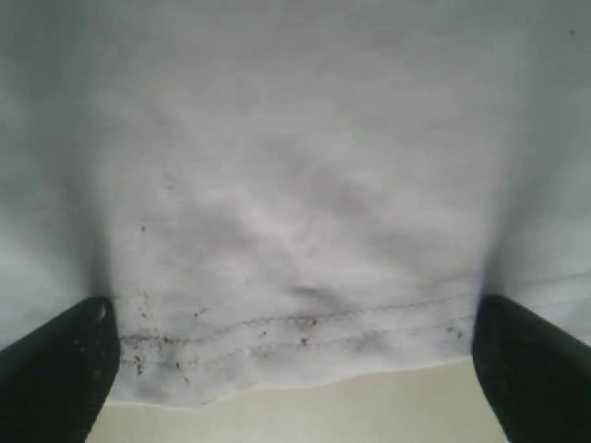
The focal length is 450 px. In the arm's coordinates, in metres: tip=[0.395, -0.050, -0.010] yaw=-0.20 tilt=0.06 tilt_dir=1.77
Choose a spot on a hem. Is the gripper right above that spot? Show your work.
Hem: pixel (295, 341)
Going straight down, the gripper lands at: (299, 326)
Offset right in the picture ≈ -0.001 m
Offset up in the picture ≈ -0.004 m
Picture right, in the arm's axes = (cos(yaw), sin(yaw)) = (cos(-0.20), sin(-0.20)) = (0.980, -0.199)
Picture up, in the arm's axes = (-sin(yaw), cos(yaw)) = (0.199, 0.980)
Move = offset right × picture right + offset up × picture up = -0.001 × (0.980, -0.199) + (-0.004) × (0.199, 0.980) = (-0.002, -0.004) m
Target = tip + move = (0.395, -0.050) + (-0.002, -0.004) = (0.393, -0.054) m
Length of the move = √((-0.002)² + (-0.004)²) = 0.004 m
Lined up (within 0.02 m)? 0.004 < 0.02, so yes
